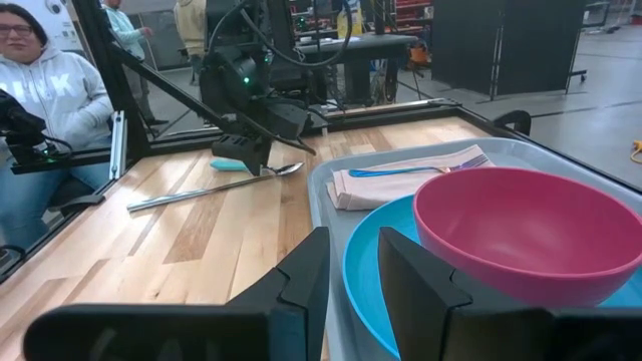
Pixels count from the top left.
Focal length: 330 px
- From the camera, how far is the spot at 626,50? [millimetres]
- The spot at 626,50 sits about 5180 millimeters away.
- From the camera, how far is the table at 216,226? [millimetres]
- The table at 216,226 sits about 433 millimeters away.
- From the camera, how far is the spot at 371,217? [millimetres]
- The spot at 371,217 sits about 345 millimeters away.
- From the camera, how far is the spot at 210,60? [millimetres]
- The spot at 210,60 sits about 386 millimeters away.
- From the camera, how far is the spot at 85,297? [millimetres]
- The spot at 85,297 sits about 334 millimeters away.
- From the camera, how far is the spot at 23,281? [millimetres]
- The spot at 23,281 sits about 368 millimeters away.
